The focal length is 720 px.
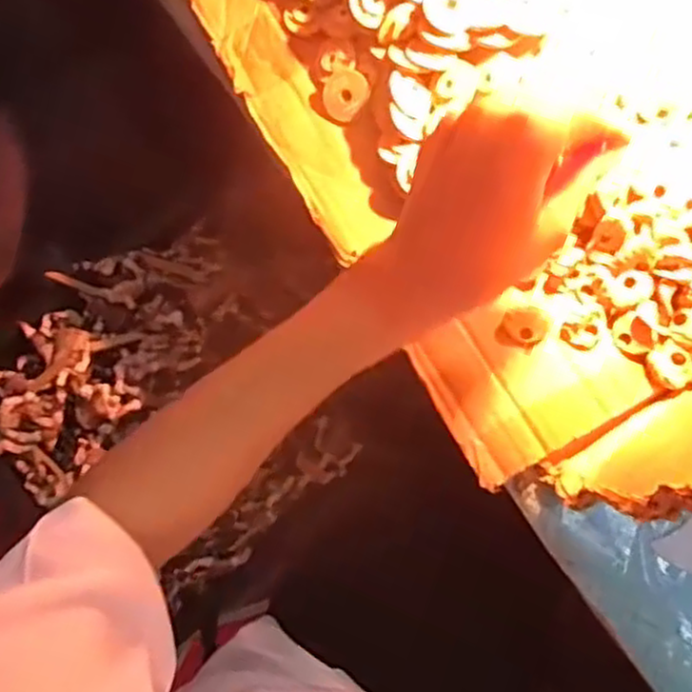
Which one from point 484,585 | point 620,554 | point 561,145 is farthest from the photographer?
point 484,585

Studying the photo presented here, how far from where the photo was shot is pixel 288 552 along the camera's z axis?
61.2 centimetres

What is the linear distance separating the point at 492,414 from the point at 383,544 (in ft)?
0.869

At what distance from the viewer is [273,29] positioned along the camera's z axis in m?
0.429

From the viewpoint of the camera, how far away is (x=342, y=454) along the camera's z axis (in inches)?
23.35

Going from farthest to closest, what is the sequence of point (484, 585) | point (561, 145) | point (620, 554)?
point (484, 585) → point (620, 554) → point (561, 145)

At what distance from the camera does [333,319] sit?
0.317m

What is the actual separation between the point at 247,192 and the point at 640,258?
37.0 cm

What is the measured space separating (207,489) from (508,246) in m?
0.183

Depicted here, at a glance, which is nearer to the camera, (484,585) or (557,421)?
(557,421)

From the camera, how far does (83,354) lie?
0.604m

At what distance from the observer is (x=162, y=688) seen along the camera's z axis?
32.9 cm

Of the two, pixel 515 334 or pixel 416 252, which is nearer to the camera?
pixel 416 252

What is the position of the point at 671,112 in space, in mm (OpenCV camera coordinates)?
(171, -123, 376)

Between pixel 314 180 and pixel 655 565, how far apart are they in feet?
0.916

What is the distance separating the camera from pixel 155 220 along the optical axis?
26.23 inches

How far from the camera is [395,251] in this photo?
0.300 meters

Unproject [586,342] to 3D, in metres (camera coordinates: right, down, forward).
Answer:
(0.129, -0.002, 0.382)

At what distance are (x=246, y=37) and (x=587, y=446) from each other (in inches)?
12.13

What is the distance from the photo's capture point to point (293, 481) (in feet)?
1.935

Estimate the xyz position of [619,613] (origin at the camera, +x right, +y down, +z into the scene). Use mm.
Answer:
(139, 136, 363)

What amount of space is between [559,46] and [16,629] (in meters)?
0.367

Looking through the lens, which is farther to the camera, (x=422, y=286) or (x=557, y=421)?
(x=557, y=421)
